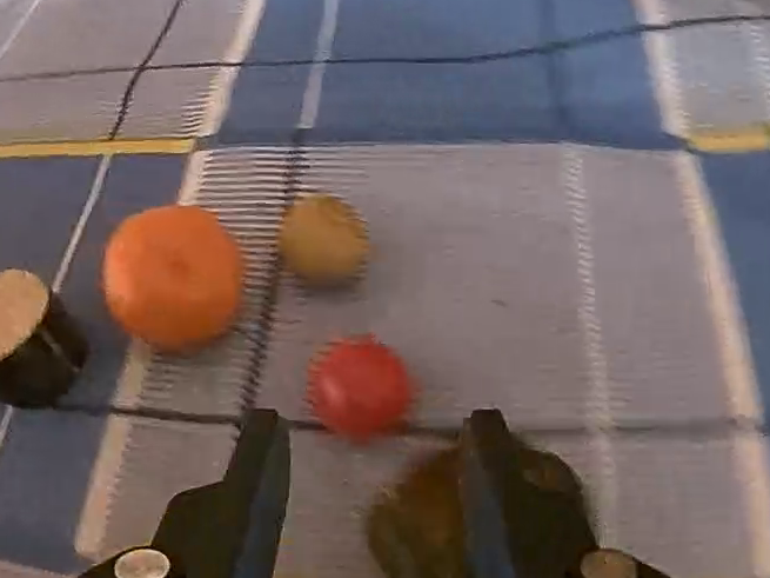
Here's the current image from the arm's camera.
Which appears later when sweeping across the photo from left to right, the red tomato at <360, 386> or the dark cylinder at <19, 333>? the red tomato
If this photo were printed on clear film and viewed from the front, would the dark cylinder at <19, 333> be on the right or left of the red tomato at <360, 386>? left
